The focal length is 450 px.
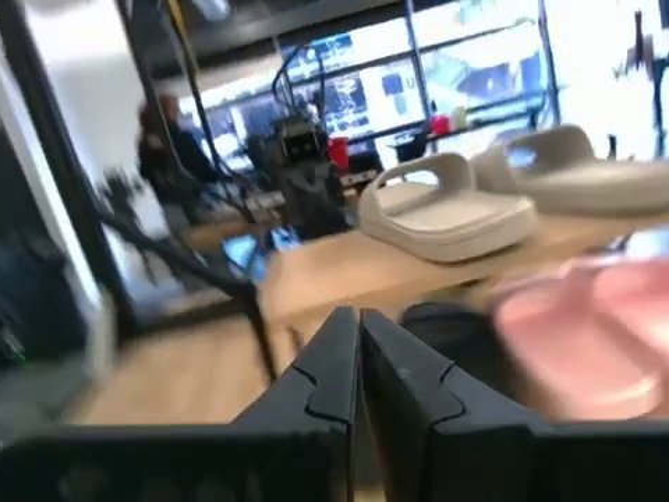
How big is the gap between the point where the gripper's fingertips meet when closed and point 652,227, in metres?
0.30

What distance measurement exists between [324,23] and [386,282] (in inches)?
187.86

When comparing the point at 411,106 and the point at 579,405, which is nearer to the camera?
the point at 579,405

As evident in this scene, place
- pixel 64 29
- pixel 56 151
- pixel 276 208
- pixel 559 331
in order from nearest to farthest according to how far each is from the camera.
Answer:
pixel 559 331 → pixel 276 208 → pixel 56 151 → pixel 64 29

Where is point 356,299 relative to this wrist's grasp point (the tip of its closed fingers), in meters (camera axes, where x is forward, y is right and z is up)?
(0.213, 0.007, -0.016)

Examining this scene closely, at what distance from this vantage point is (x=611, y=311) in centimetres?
44.1

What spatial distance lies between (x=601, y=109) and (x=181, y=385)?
4.88m

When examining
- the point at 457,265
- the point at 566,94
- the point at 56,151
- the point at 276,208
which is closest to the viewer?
the point at 457,265

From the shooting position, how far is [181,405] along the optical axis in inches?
20.90

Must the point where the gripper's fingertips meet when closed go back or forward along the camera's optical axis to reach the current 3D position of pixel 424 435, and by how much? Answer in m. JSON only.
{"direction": "back", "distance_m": 0.045}

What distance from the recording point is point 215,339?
69.6cm

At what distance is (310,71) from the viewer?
4.61 m

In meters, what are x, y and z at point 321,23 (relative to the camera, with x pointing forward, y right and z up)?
(4.519, -0.136, 2.275)

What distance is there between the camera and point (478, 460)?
4.9 cm

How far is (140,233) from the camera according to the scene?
75.1 cm

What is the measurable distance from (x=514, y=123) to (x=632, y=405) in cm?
484.0

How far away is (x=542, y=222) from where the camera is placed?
373 mm

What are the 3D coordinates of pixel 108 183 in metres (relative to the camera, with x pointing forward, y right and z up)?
(1.980, -1.002, 0.298)

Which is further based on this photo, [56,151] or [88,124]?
[88,124]

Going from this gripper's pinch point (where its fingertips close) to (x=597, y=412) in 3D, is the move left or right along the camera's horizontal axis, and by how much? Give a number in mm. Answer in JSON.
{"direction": "right", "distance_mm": 186}

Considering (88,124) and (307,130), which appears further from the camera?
(88,124)

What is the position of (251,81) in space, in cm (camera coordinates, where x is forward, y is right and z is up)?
(454.2, -83.6, 170.0)

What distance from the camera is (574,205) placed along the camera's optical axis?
0.37 metres

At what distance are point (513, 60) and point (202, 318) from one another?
4.71 m

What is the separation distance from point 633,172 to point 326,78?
4615mm

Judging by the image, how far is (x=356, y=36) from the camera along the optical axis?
4558 millimetres

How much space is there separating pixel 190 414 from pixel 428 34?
15.647 feet
